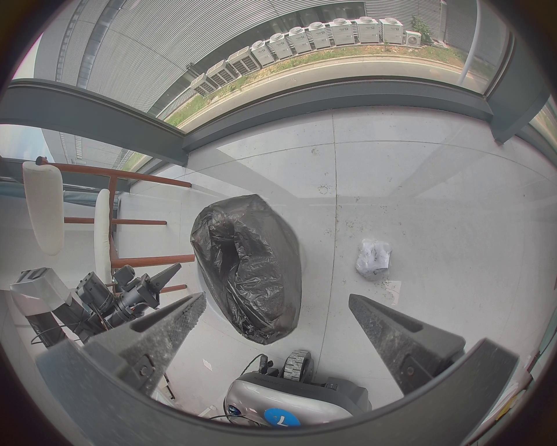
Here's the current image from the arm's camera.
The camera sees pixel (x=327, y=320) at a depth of 16.3 in.
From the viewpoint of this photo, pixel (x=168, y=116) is 22.3 in away.
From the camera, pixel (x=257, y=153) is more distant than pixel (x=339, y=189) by 5.1 in.
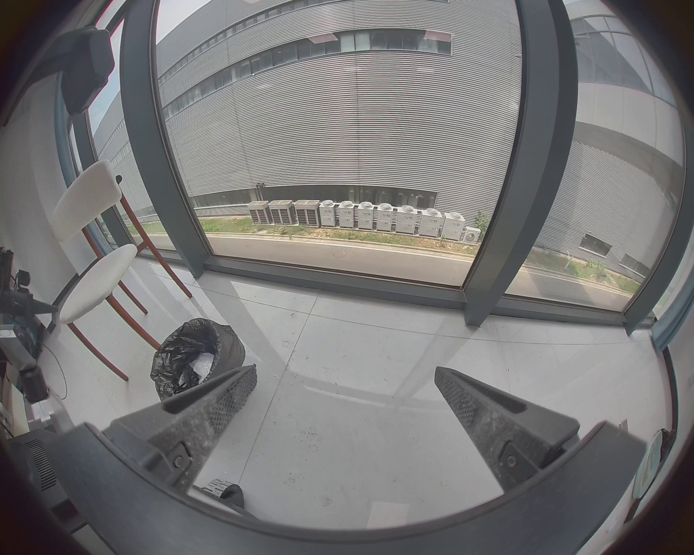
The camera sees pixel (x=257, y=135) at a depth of 21.0 in.
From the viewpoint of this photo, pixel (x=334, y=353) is 25.0 in away.
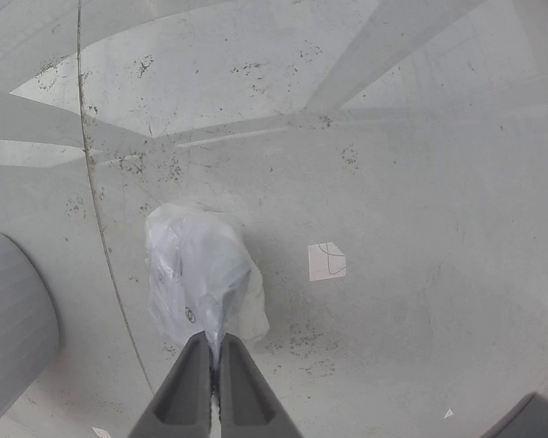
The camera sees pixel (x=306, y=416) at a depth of 7.5 in.
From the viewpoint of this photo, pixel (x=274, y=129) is 5.7 in away.
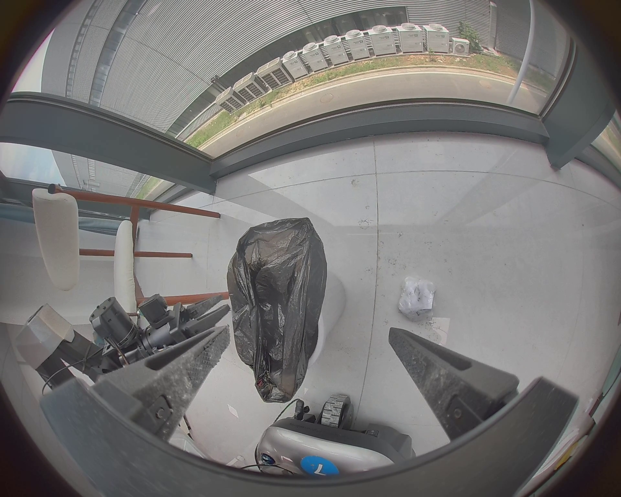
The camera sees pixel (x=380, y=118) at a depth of 15.7 in.
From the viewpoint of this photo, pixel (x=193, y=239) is 34.4 in away.
